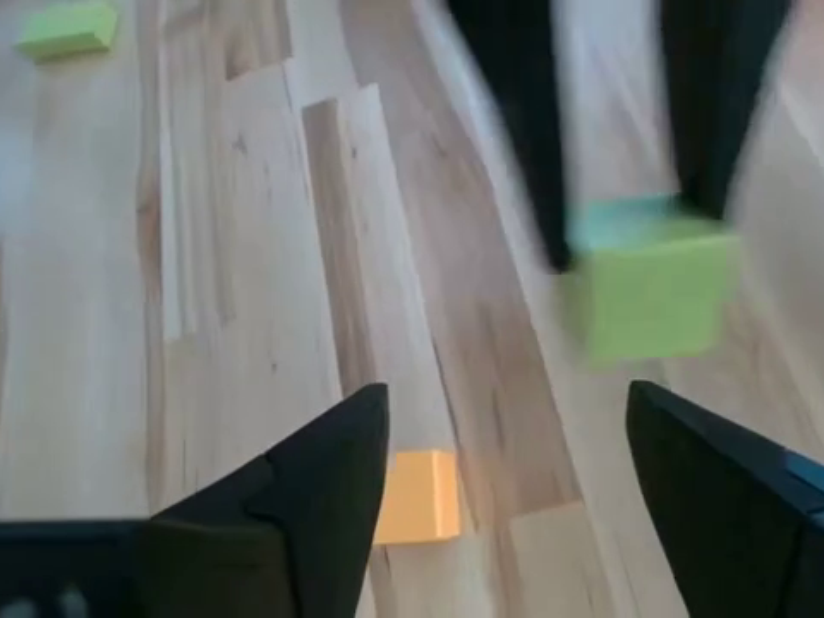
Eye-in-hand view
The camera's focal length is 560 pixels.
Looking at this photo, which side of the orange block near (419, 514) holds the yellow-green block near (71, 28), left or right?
Left.
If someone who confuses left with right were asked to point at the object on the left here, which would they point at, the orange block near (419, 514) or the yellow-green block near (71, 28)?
The orange block.
